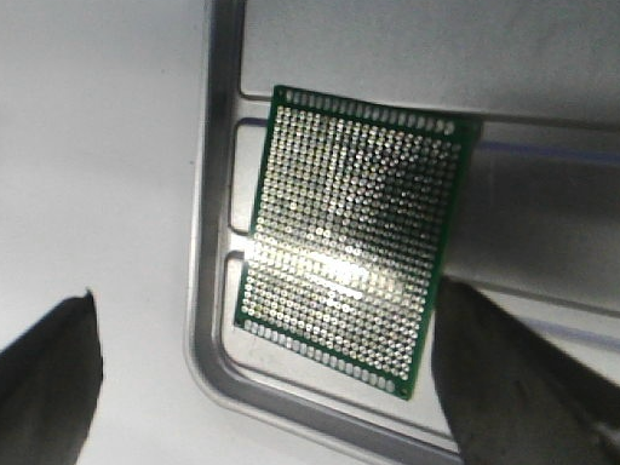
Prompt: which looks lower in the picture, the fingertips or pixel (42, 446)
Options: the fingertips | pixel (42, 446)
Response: pixel (42, 446)

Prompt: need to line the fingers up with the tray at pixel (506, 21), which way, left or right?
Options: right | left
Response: right

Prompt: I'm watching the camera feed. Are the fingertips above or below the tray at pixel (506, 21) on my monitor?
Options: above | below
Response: below

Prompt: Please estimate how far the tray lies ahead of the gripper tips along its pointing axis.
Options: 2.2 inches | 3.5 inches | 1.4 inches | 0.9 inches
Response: 2.2 inches

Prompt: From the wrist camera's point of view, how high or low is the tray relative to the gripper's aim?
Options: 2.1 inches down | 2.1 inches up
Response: 2.1 inches up

